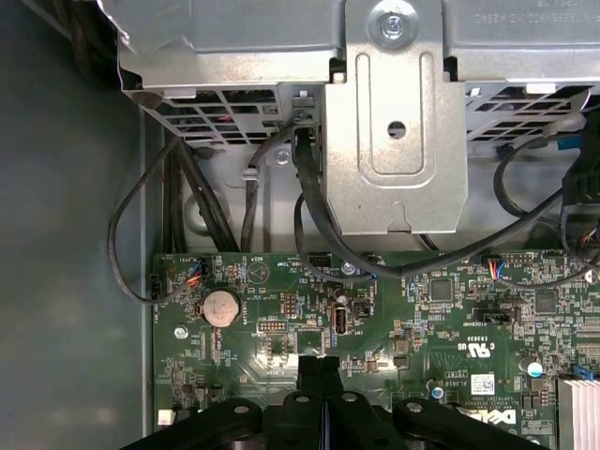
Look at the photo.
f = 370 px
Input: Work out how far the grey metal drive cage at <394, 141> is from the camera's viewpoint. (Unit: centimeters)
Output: approximately 12.7 centimeters
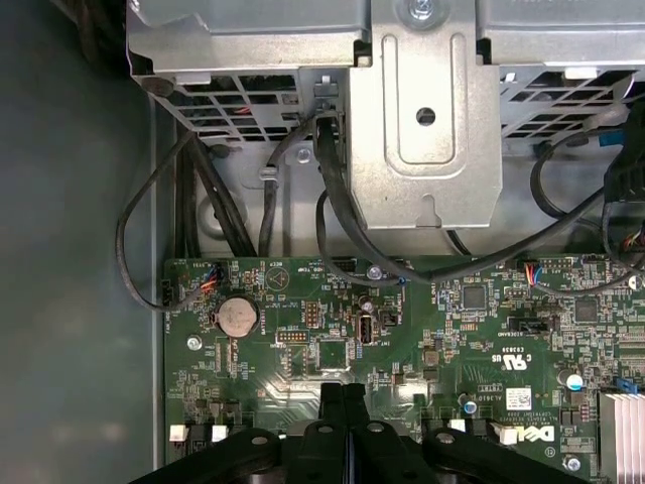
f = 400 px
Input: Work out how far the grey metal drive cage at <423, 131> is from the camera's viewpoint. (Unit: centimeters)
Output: approximately 12.7 centimeters
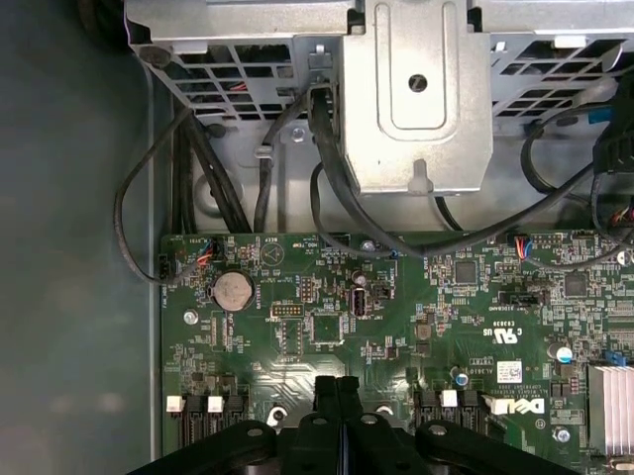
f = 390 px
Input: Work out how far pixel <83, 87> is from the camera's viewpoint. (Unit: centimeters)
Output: approximately 14.8 centimeters
